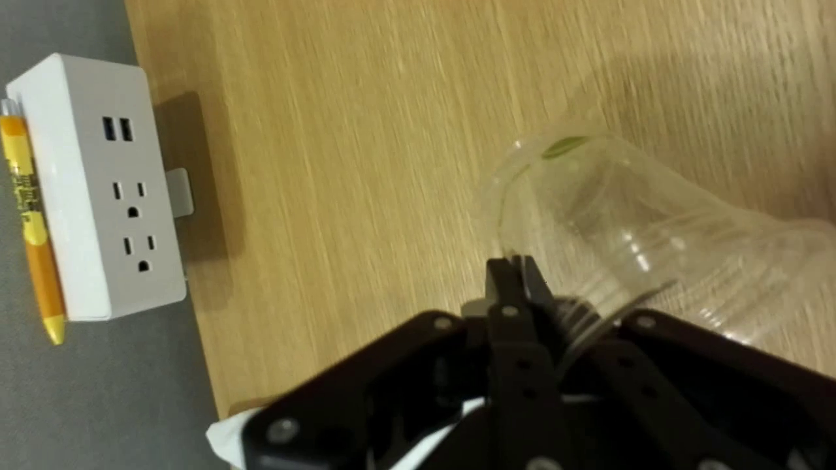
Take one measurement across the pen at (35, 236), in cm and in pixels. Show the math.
Actual size ≈ 14.4 cm
Opposite edges: (6, 99), (59, 344)
Apparent size = √((59 - 6)² + (344 - 99)²) = 251 px
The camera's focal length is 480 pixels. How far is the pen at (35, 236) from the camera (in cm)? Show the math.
Depth = focal length × actual size / apparent size = 480 × 14.4 / 251 = 27.5 cm
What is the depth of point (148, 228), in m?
0.279
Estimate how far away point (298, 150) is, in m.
0.290
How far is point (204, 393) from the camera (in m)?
0.449
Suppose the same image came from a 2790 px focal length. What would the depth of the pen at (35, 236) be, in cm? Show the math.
Depth = focal length × actual size / apparent size = 2790 × 14.4 / 251 = 160.1 cm
